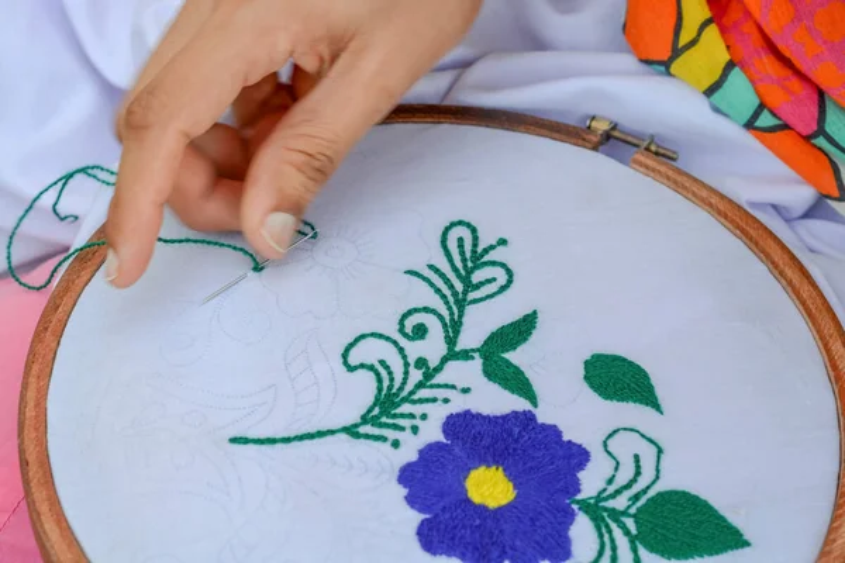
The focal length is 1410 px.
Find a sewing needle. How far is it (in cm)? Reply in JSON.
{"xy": [251, 272], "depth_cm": 40.8}
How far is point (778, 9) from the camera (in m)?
0.422
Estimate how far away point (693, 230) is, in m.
0.415
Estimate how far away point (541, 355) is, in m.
0.387
